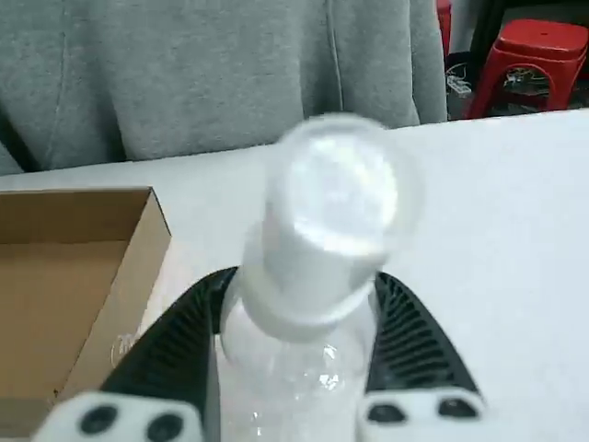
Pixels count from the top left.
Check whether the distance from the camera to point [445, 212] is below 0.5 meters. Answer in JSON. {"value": true}
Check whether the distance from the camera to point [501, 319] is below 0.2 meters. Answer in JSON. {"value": false}
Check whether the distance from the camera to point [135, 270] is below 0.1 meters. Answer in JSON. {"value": false}
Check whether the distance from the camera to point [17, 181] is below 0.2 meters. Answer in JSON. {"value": false}
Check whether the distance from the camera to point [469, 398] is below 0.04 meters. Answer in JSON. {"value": false}
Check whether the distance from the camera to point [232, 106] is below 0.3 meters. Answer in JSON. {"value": false}
